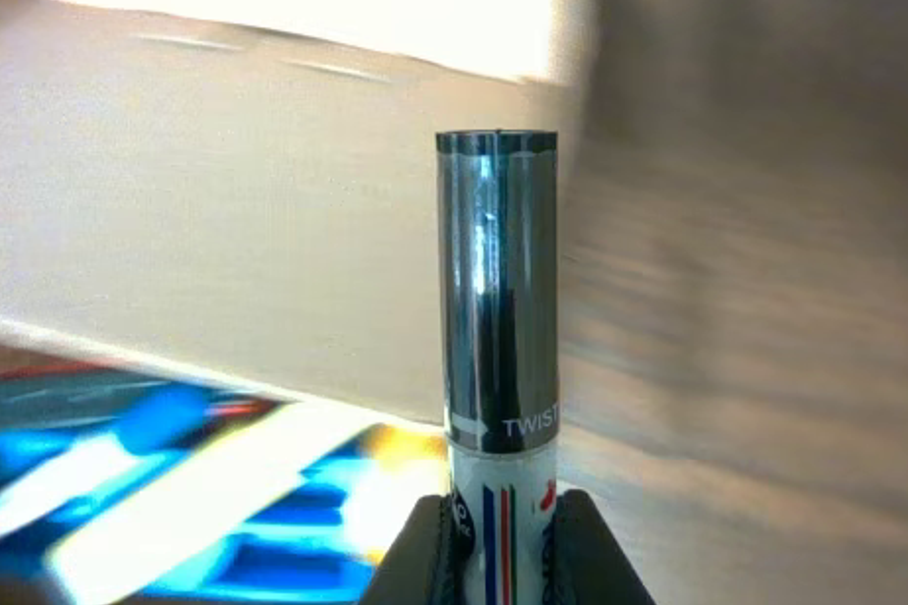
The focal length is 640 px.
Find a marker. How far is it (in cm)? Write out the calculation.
Position in the image: (498, 164)
Endpoints: (446, 396), (556, 395)
Span in pixels = √((556 - 446)² + (396 - 395)²) = 110 px
Real span ≈ 1.3 cm
Depth = focal length · real span / span in pixels = 640 · 1.3 / 110 = 7.6 cm
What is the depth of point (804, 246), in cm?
23.0
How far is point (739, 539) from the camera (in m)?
0.236
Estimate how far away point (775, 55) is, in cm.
22.8
